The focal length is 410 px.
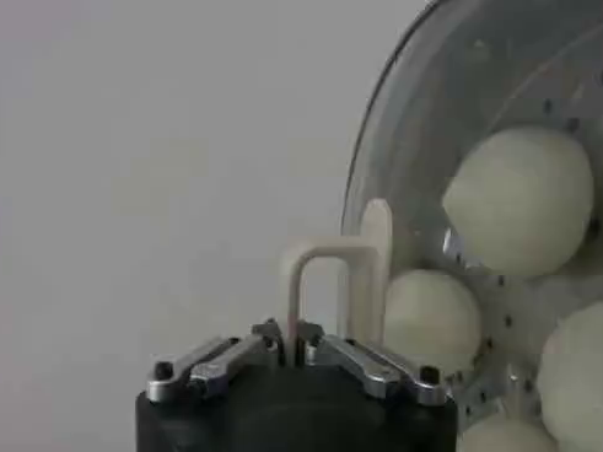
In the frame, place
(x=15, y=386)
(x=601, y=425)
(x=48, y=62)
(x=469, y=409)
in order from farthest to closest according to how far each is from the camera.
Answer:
(x=15, y=386) > (x=48, y=62) > (x=469, y=409) > (x=601, y=425)

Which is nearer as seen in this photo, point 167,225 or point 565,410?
point 565,410

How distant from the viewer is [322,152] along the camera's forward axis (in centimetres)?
51.2

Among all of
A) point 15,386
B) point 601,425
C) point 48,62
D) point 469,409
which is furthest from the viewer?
point 15,386

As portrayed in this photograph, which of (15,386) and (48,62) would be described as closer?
(48,62)

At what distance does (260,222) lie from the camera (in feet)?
1.68

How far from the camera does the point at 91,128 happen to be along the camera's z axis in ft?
1.53

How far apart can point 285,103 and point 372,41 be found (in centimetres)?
13.1

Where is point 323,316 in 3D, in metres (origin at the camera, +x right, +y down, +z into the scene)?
(0.028, 0.119, 0.538)

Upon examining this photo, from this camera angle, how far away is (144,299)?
507 mm

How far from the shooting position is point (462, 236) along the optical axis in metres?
0.23

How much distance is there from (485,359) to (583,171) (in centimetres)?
13.3

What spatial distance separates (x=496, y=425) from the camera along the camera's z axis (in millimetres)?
218

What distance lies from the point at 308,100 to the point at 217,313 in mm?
294

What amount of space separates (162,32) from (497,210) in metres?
0.43

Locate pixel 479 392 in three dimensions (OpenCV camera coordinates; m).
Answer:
(0.117, 0.110, 0.275)

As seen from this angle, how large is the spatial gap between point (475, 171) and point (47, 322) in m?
0.53

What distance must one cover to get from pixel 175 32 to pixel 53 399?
1.641 feet

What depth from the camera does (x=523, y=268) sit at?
21.5 cm

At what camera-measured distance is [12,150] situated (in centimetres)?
45.7

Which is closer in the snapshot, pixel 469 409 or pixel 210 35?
pixel 469 409

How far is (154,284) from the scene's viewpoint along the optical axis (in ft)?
1.66

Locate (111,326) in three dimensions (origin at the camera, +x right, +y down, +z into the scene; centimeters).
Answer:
(-24.8, 13.0, 50.7)
